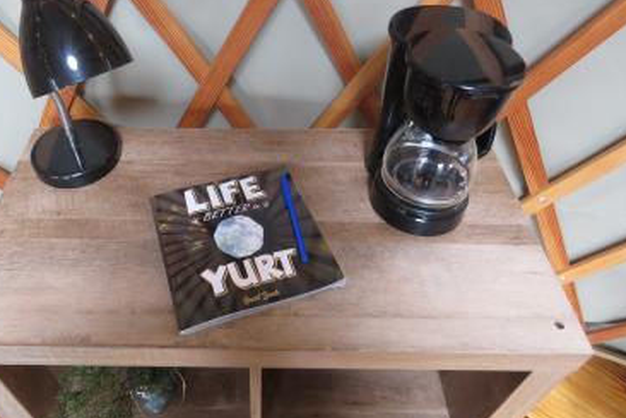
How far does the camera sit from the coffee maker lid at [443, 19] in centimetres?
71.9 centimetres
Can you tell whether the book cover at [238, 247] is broader than 30 centimetres? Return a boolean.
False
Hey, which is nearer the camera, the black desk lamp at [62, 64] or the blue pen at [293, 216]?
The black desk lamp
